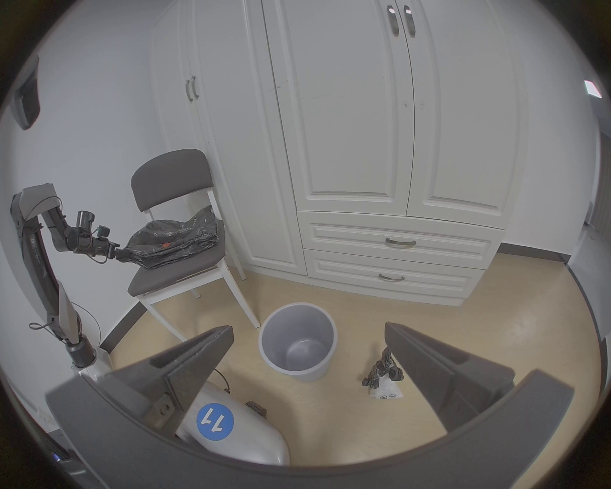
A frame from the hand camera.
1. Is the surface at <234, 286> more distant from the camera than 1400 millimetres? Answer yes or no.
no
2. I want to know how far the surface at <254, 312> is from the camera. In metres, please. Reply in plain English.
The camera sees the surface at <254, 312> at a depth of 0.786 metres.
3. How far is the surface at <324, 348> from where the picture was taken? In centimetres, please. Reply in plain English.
The surface at <324, 348> is at a depth of 58.5 centimetres.
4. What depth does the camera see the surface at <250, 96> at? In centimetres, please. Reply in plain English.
The camera sees the surface at <250, 96> at a depth of 42.7 centimetres.
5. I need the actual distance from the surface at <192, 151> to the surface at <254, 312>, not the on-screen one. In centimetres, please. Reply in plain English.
In the real scene, the surface at <192, 151> and the surface at <254, 312> are separated by 81.8 centimetres, point to point.
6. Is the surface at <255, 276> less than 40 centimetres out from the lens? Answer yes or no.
no
